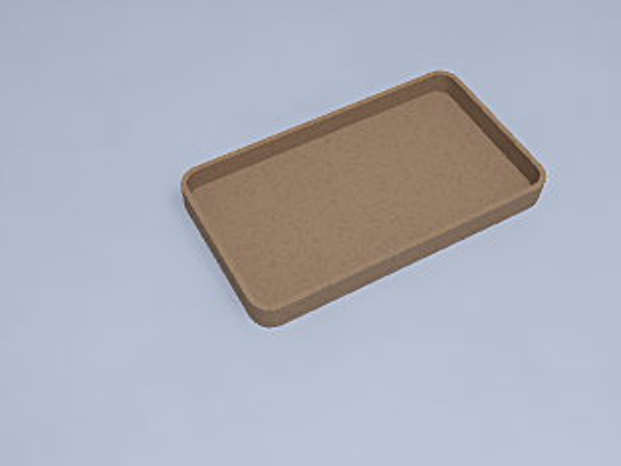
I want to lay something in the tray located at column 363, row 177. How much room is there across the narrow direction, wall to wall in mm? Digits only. 64
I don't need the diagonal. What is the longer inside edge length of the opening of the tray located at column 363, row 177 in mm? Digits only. 116
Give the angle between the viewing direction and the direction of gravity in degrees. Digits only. 36
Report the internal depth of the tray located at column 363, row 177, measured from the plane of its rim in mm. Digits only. 9
